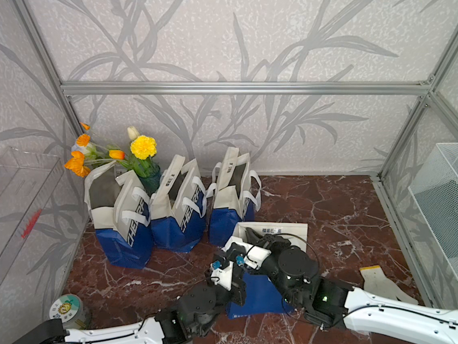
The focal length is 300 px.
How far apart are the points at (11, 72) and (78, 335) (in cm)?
71.0
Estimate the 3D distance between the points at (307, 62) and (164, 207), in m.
0.626
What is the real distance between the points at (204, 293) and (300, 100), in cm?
75.0
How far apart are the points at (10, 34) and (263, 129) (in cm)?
79.6
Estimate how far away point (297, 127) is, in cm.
111.2
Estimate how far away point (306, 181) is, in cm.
120.1
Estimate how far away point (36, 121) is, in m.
0.879
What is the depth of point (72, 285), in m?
0.930
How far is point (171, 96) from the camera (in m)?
1.010
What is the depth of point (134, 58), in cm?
90.8
